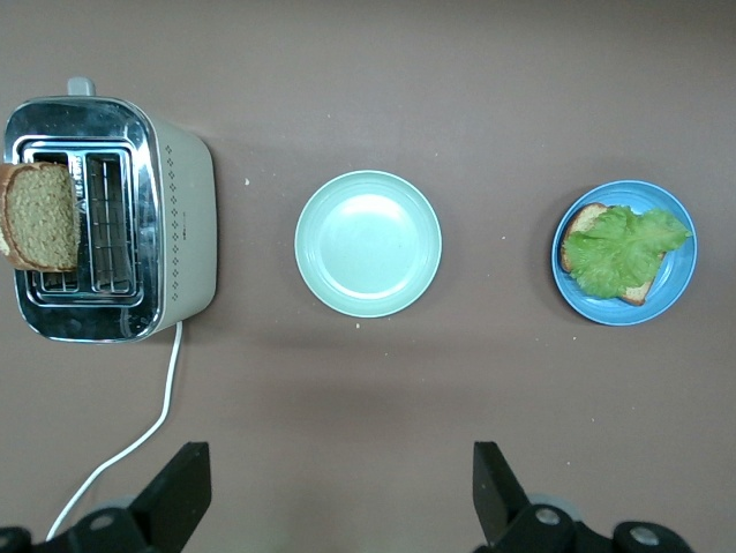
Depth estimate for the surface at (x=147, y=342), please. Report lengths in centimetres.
64.8
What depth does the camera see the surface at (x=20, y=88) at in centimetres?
61.3
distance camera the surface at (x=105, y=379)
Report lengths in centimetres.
65.6
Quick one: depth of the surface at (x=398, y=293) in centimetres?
62.3
